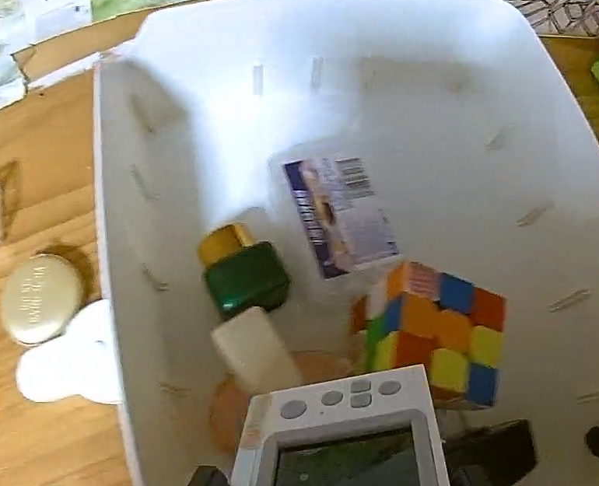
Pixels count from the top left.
(1) What depth does the camera see point [551, 79] at?
a: 24 cm b: 3 cm c: 6 cm d: 11 cm
Solution: a
(2) How far away does point [272, 225] sit from the point where this was shot?
a: 45 cm b: 27 cm
Solution: b
(3) Which is farther away in this picture, point [558, 484] or point [420, 405]?
a: point [420, 405] b: point [558, 484]
Solution: b
